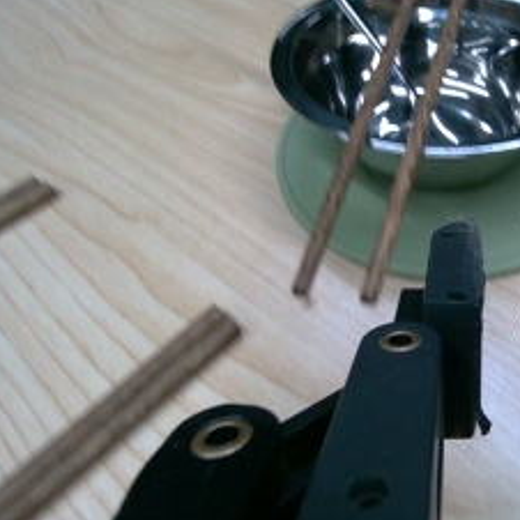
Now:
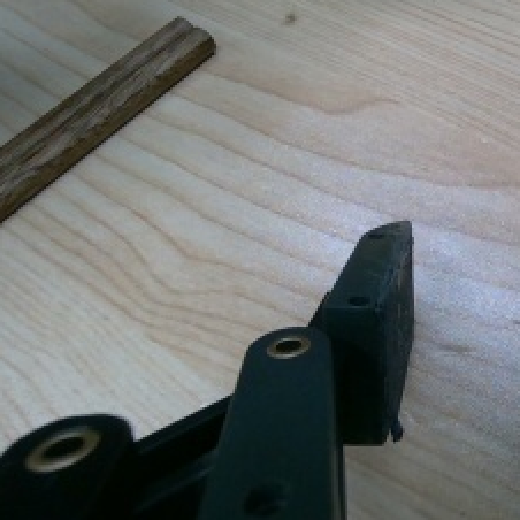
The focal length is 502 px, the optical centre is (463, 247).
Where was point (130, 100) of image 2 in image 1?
[162, 392]
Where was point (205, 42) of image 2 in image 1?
[233, 334]
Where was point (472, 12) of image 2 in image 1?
hidden
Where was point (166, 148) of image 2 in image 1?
hidden
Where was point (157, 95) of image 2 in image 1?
[186, 381]
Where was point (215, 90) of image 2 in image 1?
[234, 378]
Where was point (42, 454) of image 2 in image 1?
on the gripper
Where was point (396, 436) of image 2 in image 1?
on the gripper
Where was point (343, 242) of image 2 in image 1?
out of view
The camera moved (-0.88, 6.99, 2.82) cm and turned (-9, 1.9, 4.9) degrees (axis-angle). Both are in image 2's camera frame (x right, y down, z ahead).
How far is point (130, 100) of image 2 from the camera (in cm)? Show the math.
Match in image 1: (162, 392)
Lens distortion: small
With the camera's turn undone = (162, 392) rotated by (9, -1.9, -4.9) degrees = (160, 337)
Shift in y = 337 - 100 = 237 px
Pixels from centre = 337 - 247 = 90 px
Depth = (focal length * move down - pixels from centre * move ahead) / shift = (502 * 6.99 - 90 * 2.82) / 237 = (3508.98 - 253.8) / 237 = 3255.18 / 237 = 13.7 cm
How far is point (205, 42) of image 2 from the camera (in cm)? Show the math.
Match in image 1: (233, 334)
Lens distortion: small
With the camera's turn undone = (233, 334) rotated by (9, -1.9, -4.9) degrees = (222, 275)
Shift in y = 275 - 42 = 233 px
Pixels from centre = 275 - 247 = 28 px
Depth = (focal length * move down - pixels from centre * move ahead) / shift = (502 * 6.99 - 28 * 2.82) / 233 = (3508.98 - 78.96) / 233 = 3430.02 / 233 = 14.7 cm
